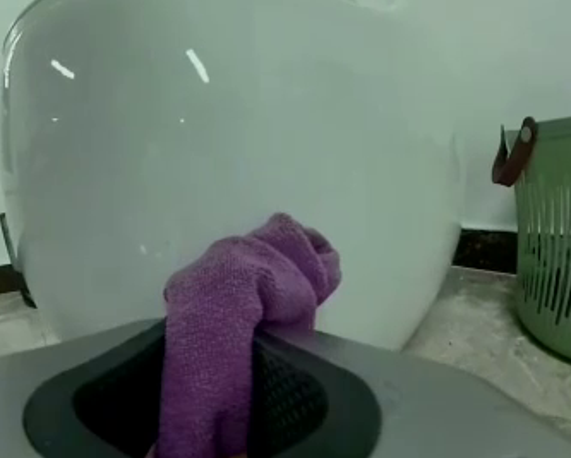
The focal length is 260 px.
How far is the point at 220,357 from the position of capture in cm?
8.9

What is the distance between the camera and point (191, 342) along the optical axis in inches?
3.40

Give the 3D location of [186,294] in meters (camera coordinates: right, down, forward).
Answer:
(-0.037, 0.026, 0.094)

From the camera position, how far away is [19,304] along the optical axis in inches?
19.41

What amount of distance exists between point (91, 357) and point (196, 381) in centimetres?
3.7

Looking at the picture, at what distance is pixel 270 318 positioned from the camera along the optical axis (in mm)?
108

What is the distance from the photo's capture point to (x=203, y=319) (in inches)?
3.53

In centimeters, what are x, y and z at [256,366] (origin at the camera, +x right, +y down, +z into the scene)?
(-0.9, 5.2, 9.6)

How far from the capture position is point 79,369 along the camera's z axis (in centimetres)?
5.5

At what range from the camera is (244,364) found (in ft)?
0.31

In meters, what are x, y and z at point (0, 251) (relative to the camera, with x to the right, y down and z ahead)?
(-0.915, 0.120, 0.533)

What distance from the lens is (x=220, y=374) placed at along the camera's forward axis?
8.8 cm

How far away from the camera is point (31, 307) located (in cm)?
49.1
